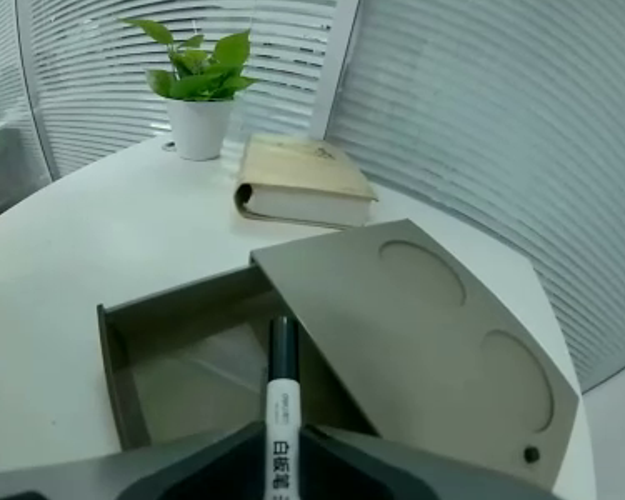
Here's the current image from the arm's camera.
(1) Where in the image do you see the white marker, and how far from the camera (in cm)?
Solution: (x=280, y=439), 9.2 cm
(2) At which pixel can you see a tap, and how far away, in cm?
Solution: I can't answer that: there isn't a tap in the photo.
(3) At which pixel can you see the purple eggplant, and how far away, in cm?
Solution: I don't see the purple eggplant anywhere in the frame.
